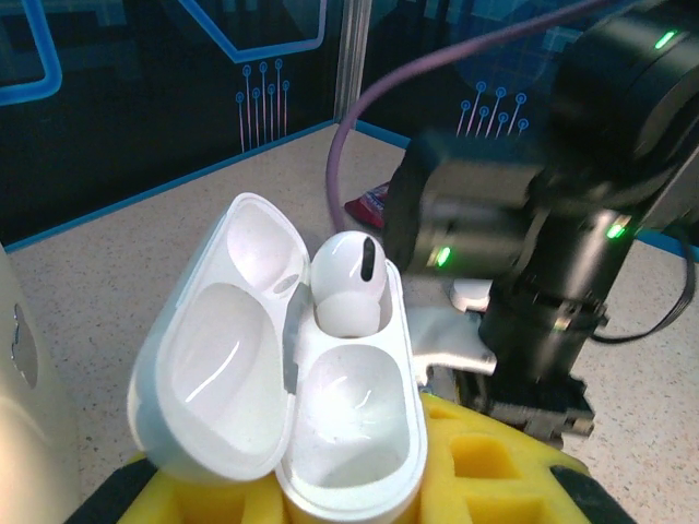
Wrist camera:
Query: Give the pixel coordinates of the open charging case.
Result: (295, 371)
Query: Give the pixel coordinates of a seated earbud.
Result: (350, 286)
Query: Guess how far the spot at pixel (674, 173) is from the lens. Answer in inches. Leave out the unit.
Result: 6.3
Query: depth check: the spot at pixel (538, 359) vs the spot at pixel (298, 85), which is farther
Result: spot at pixel (298, 85)
